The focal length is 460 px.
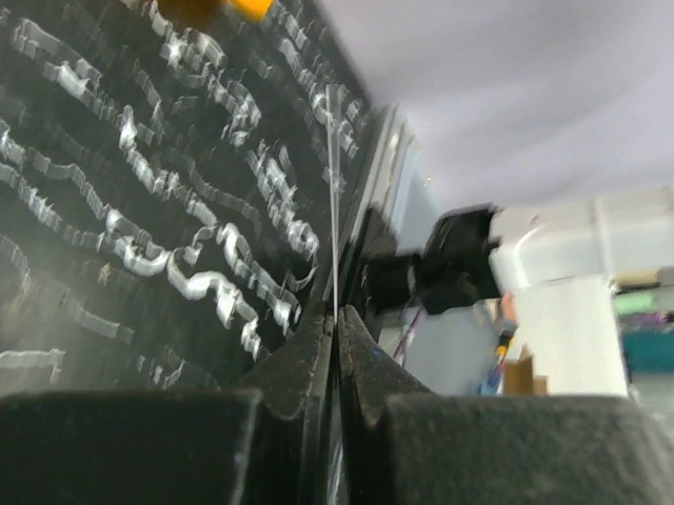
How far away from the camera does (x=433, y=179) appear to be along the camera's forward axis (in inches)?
26.65

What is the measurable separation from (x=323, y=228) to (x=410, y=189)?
211mm

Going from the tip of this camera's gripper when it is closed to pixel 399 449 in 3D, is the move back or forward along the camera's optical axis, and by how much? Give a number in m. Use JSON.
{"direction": "back", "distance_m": 0.118}

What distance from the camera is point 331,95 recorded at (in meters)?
0.468

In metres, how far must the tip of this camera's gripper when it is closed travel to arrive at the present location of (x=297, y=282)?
0.230

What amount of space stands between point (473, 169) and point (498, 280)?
14.23 inches

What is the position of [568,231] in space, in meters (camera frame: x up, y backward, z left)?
(0.016, -0.355, -0.182)

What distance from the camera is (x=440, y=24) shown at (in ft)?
1.791

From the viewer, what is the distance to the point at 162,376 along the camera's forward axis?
0.857 ft

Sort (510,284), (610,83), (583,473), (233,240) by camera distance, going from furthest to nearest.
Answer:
1. (610,83)
2. (510,284)
3. (233,240)
4. (583,473)

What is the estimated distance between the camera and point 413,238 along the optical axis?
0.579 m

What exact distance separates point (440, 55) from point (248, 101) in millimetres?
323

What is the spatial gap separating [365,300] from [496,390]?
423mm

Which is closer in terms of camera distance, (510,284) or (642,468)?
(642,468)

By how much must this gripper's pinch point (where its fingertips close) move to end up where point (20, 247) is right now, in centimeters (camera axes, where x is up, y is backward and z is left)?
(2.1, -6.2, 14.6)

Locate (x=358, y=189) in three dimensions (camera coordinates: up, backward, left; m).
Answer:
(0.067, -0.486, -0.023)

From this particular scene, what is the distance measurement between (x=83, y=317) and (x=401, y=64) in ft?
1.667

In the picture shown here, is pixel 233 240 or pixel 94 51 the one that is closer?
pixel 94 51

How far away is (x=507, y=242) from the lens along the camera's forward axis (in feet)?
1.229

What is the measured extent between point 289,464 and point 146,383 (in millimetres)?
234

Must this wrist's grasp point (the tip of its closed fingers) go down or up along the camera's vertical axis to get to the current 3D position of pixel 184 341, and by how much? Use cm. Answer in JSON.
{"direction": "down", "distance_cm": 3.5}

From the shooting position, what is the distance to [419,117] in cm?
65.2

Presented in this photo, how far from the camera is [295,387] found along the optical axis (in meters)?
0.078

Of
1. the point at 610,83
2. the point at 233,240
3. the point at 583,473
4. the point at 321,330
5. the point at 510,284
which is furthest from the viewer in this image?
the point at 610,83

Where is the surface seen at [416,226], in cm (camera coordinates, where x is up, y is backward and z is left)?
(3.4, -59.3, -10.4)

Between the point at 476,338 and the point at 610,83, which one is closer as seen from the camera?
the point at 610,83

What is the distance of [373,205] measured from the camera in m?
0.500
